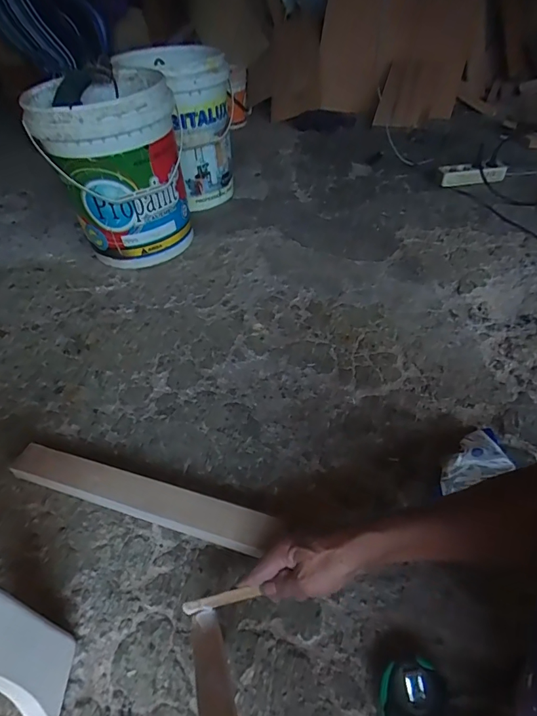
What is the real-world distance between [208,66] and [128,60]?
31.1 cm

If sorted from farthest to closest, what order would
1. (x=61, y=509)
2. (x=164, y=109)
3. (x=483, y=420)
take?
1. (x=164, y=109)
2. (x=483, y=420)
3. (x=61, y=509)

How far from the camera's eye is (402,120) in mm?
1559

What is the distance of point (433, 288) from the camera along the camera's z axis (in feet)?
3.09

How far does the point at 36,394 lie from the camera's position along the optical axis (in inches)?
31.68

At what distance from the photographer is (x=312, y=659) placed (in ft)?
1.58

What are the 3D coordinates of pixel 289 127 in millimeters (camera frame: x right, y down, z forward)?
(79, -865, 1619)

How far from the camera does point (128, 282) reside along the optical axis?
1.05 meters

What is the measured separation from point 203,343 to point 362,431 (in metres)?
0.37

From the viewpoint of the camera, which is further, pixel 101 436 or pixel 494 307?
pixel 494 307

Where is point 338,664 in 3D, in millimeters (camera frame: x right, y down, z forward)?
(78, 345, 475)

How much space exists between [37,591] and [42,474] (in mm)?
151

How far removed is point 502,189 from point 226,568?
1.26 m

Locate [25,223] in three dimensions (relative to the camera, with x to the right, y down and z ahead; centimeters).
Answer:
(-74.0, -41.0, 132.2)

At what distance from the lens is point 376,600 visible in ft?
1.71

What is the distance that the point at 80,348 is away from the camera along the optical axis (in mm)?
880

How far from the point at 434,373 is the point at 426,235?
47.5cm

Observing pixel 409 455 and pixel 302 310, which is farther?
pixel 302 310

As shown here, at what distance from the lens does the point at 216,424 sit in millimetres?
736

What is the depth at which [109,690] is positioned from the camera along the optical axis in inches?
18.69

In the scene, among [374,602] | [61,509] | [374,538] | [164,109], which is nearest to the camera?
[374,538]

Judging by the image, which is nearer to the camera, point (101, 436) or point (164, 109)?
point (101, 436)

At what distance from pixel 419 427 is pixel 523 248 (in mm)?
622
